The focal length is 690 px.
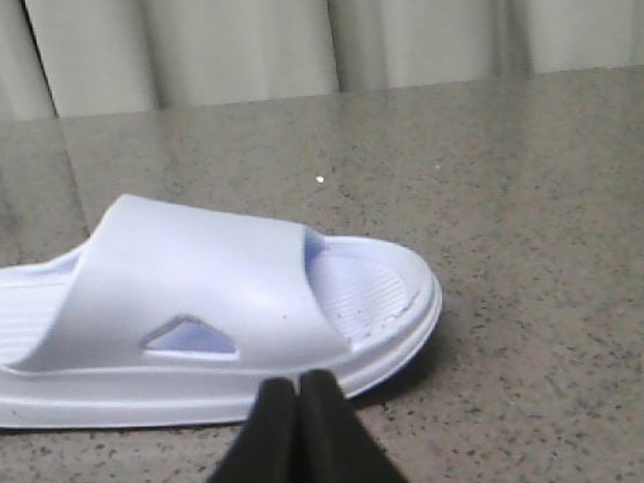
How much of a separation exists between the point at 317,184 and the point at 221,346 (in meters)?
0.21

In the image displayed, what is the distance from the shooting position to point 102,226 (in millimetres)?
240

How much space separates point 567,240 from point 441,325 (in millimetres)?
92

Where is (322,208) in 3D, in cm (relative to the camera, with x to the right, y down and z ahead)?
(0.0, -1.9, 39.4)

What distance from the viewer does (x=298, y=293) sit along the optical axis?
0.758ft

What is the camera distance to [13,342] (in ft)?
0.84

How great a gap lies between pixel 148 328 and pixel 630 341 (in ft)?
0.56

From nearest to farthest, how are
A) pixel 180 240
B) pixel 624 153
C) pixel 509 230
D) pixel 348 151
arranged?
pixel 180 240 < pixel 509 230 < pixel 624 153 < pixel 348 151

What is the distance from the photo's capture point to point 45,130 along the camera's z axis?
1.985 feet

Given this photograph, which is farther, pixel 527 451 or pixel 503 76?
pixel 503 76

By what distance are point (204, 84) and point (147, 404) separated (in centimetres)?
45.0

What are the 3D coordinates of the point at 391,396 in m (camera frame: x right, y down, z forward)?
(0.024, 0.054, 0.241)

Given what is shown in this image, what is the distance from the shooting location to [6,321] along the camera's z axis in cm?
27.2

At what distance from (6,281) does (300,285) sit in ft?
0.49

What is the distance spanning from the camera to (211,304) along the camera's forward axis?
0.744ft

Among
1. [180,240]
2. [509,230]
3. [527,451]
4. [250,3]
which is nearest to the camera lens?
[527,451]

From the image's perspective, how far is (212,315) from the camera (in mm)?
225

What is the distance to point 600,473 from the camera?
20.2 cm

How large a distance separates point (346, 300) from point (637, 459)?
11.0 centimetres

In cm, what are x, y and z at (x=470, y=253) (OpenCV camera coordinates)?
(7.0, 0.6, 32.8)

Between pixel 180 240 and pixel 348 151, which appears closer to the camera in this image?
pixel 180 240

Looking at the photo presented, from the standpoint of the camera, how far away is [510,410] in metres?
0.23

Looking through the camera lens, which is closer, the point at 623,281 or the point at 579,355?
the point at 579,355
